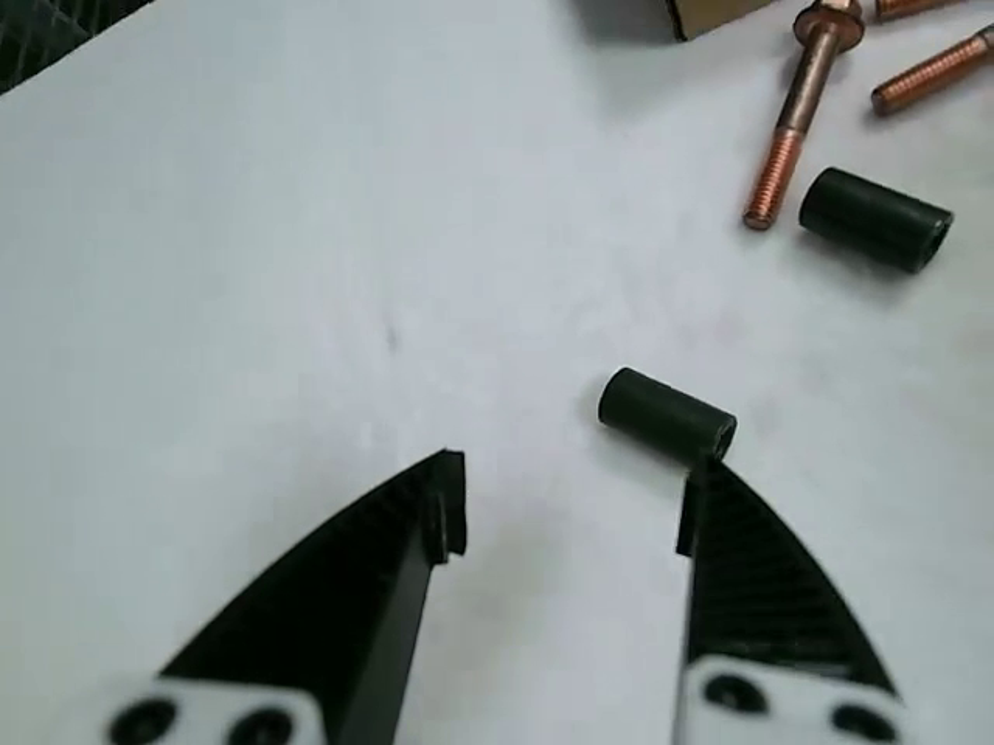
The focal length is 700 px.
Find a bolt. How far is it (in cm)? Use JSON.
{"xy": [800, 117], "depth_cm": 20.7}
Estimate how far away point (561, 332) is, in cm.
22.0
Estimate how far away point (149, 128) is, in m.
0.346
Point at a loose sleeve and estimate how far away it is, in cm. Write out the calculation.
Location: (668, 416)
Opposite edges: (603, 392), (728, 449)
Apparent span = sqrt((728 - 603)^2 + (449 - 392)^2) = 137 px
True span ≈ 3.5 cm
Distance = focal length * true span / apparent span = 700 * 3.5 / 137 = 17.9 cm
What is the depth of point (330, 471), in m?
0.235
